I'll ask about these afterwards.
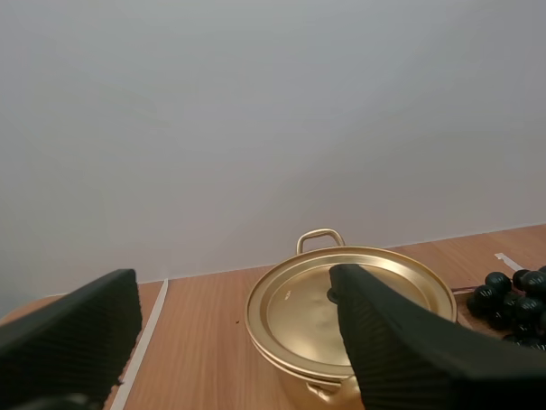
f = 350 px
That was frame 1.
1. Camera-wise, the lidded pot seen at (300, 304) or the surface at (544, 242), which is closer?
the lidded pot seen at (300, 304)
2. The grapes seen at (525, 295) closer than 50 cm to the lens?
yes
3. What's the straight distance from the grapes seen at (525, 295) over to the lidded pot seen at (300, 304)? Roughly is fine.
19 cm
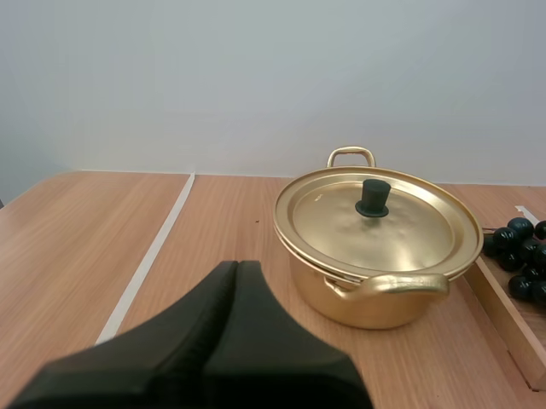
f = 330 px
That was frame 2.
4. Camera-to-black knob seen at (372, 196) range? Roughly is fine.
27 cm
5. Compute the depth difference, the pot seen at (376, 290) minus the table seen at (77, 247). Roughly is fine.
-16 cm
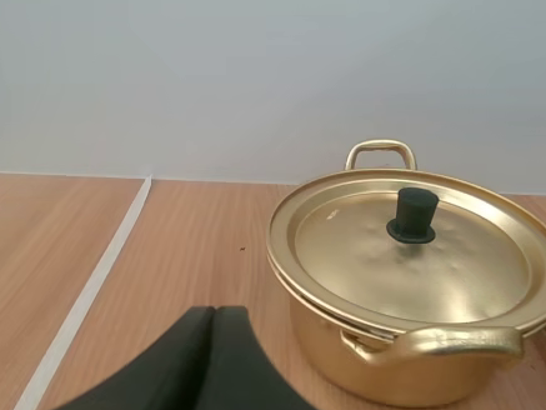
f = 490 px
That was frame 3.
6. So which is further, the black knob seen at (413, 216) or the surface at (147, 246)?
the surface at (147, 246)
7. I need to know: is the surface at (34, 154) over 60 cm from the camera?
no
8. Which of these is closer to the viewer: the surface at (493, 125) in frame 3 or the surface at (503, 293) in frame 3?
the surface at (503, 293) in frame 3
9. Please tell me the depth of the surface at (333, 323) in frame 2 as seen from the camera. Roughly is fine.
28 cm
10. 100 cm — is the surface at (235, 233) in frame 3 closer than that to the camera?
yes
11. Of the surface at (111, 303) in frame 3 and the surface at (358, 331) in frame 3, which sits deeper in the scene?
the surface at (111, 303) in frame 3
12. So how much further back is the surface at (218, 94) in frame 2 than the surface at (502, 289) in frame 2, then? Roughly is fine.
14 cm
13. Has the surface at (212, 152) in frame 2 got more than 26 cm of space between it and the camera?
yes
